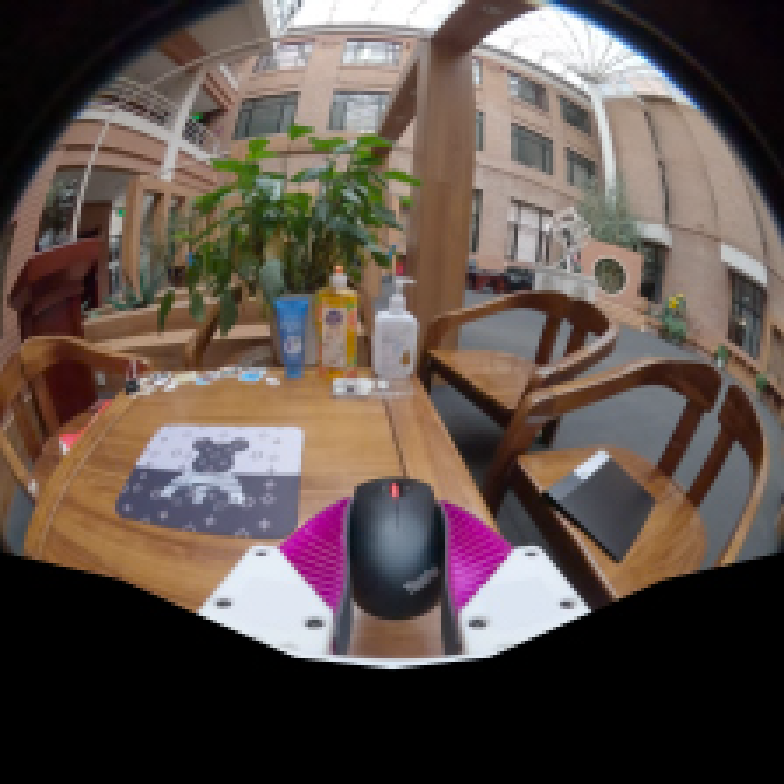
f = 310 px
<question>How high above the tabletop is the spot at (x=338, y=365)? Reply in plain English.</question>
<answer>The spot at (x=338, y=365) is 28 millimeters above the tabletop.</answer>
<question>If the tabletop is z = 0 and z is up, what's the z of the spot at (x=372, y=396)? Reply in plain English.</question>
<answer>Measured up from the tabletop, the spot at (x=372, y=396) is at 0 millimeters.</answer>
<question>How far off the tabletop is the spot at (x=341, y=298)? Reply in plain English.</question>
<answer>Measured up from the tabletop, the spot at (x=341, y=298) is at 163 millimeters.</answer>
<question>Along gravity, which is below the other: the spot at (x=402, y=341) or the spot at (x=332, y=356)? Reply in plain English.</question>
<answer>Of the spot at (x=402, y=341) and the spot at (x=332, y=356), the spot at (x=332, y=356) is lower.</answer>
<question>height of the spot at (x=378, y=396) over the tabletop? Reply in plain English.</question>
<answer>The spot at (x=378, y=396) is 0 millimeters above the tabletop.</answer>
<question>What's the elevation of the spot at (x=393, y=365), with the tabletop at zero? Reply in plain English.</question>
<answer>Relative to the tabletop, the height of the spot at (x=393, y=365) is 28 millimeters.</answer>
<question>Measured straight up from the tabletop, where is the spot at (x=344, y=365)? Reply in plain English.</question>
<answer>The spot at (x=344, y=365) is 29 millimeters above the tabletop.</answer>
